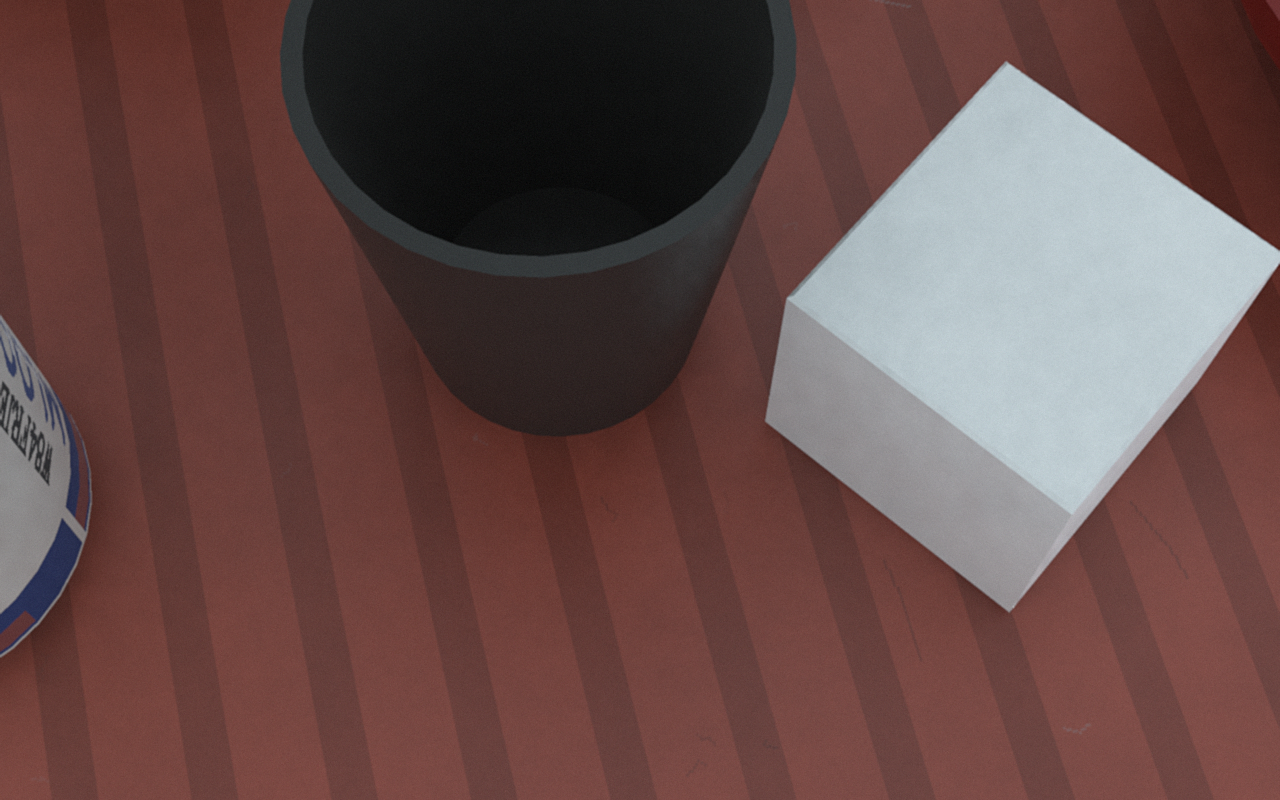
<question>the depth at the block @ (1009,331)?</question>
<answer>27.5cm</answer>
<question>the depth at pixel (897,167)?</question>
<answer>34.1cm</answer>
<question>the depth at the cup @ (543,178)?</question>
<answer>33.1cm</answer>
<question>the depth at pixel (657,41)?</question>
<answer>29.3cm</answer>
